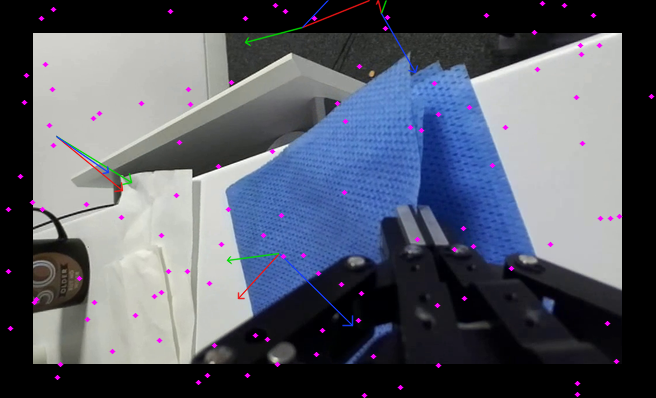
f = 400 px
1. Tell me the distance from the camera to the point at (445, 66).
45.6 inches.
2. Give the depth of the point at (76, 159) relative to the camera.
52.8 inches.
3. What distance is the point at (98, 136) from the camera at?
55.2 inches.
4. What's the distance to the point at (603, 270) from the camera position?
6.3 inches.
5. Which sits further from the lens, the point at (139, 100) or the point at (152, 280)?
The point at (139, 100).
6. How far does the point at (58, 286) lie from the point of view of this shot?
19.1 inches.
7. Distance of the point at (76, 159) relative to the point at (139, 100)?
13.1 inches.
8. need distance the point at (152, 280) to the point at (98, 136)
48.5 inches.
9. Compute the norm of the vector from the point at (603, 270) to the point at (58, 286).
21.4 inches.
